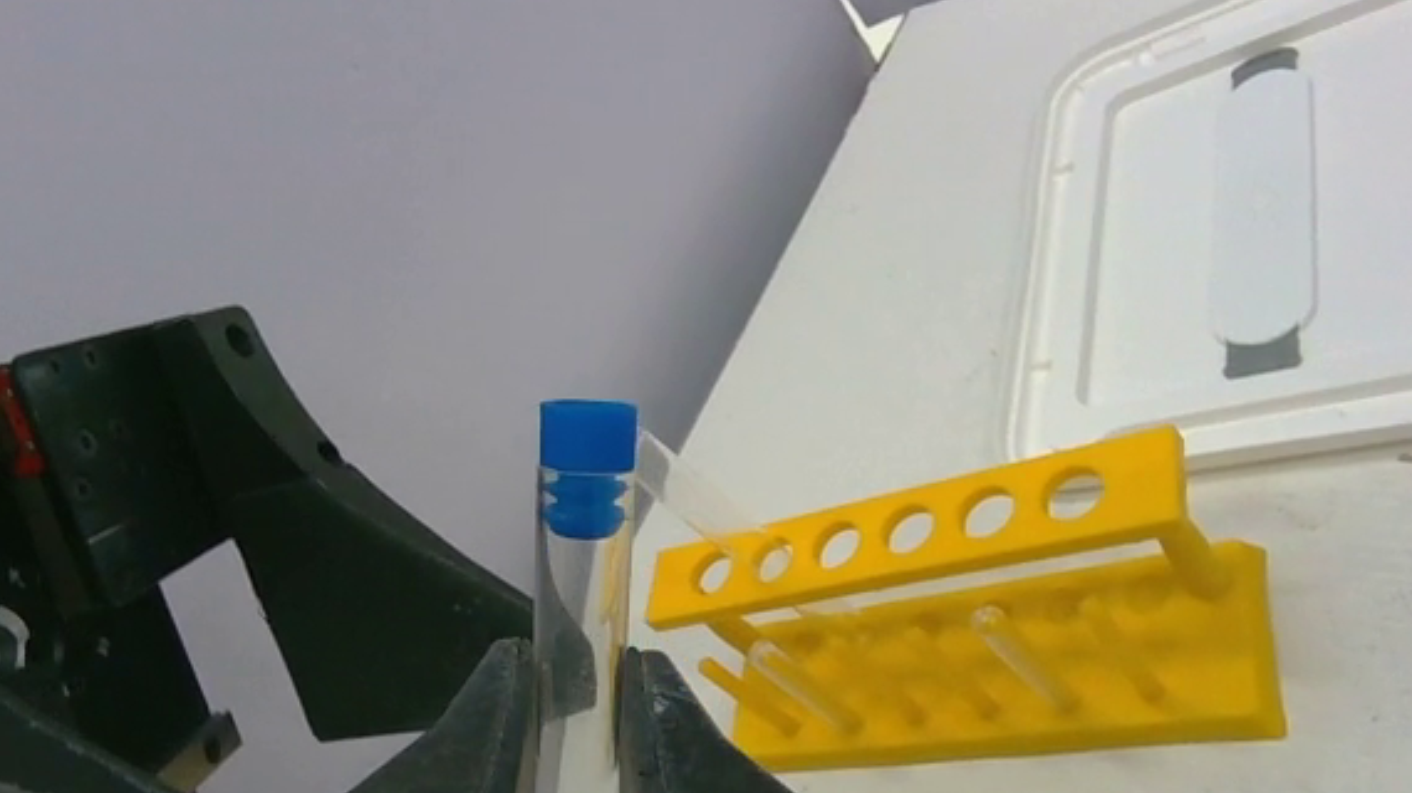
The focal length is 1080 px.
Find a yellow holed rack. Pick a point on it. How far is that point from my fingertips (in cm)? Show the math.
Where the fingertips would meet: at (579, 668), depth ≈ 14.9 cm
Yellow holed rack: at (1108, 655), depth ≈ 41.5 cm
Forward = object depth - fingertip depth = 41.5 - 14.9 = 26.6 cm
Right of the fingertips ≈ 20.0 cm
Down from the fingertips ≈ 2.8 cm
Total distance = √(forward² + right² + down²) = √(26.6² + 20.0² + 2.8²) = 33.4 cm
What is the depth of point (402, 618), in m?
0.227
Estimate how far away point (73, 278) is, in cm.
51.3
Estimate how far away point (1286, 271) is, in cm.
46.1
